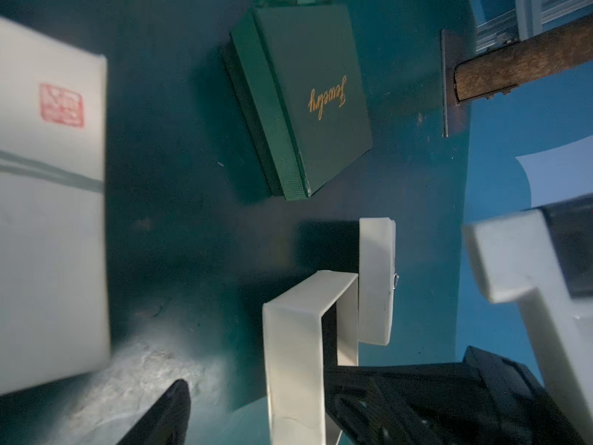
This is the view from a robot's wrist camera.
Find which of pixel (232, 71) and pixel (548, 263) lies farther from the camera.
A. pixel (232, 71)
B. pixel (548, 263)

A. pixel (232, 71)

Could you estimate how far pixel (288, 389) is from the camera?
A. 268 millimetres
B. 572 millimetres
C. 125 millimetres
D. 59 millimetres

C. 125 millimetres

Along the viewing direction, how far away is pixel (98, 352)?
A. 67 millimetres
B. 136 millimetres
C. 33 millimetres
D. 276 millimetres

A. 67 millimetres

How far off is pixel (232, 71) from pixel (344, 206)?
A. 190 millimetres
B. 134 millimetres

B. 134 millimetres

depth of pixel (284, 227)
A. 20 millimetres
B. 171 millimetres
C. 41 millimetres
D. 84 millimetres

B. 171 millimetres

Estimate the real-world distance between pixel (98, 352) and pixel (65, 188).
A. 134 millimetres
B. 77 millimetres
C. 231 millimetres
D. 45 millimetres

D. 45 millimetres

